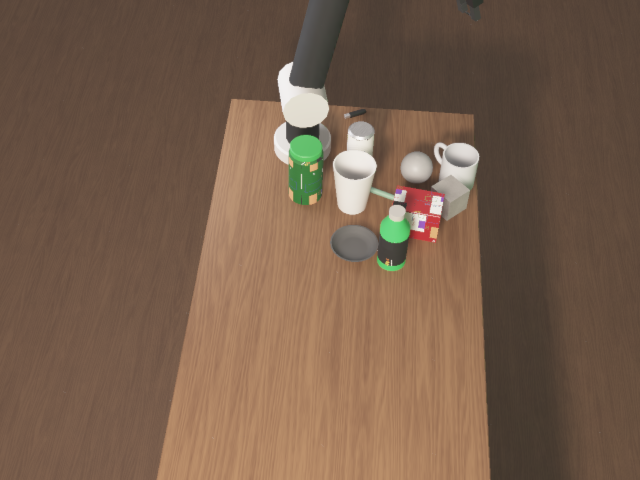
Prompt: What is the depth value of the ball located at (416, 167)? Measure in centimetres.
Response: 193 cm.

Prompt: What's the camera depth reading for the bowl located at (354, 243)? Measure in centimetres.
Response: 187 cm.

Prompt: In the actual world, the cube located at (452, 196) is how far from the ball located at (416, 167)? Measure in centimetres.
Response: 10 cm.

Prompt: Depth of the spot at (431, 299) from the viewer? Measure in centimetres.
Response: 179 cm.

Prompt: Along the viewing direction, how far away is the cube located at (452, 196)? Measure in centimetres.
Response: 189 cm.

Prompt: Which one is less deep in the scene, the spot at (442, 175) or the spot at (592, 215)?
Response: The spot at (442, 175).

